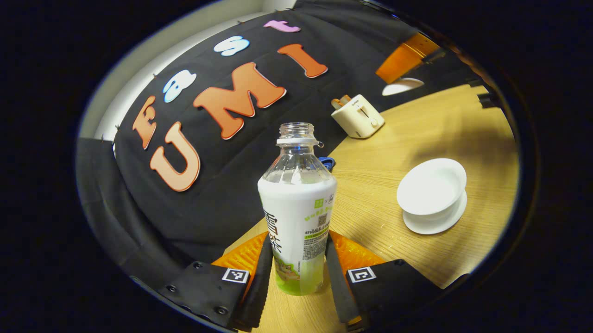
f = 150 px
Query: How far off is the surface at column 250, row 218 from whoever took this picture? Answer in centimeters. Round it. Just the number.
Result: 63
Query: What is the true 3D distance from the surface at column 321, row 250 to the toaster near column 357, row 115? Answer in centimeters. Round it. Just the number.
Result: 51
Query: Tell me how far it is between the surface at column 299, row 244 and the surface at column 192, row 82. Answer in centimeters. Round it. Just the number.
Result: 88
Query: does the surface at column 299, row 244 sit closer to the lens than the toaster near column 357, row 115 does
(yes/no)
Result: Yes.
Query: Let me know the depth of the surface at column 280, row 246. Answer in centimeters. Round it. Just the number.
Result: 10
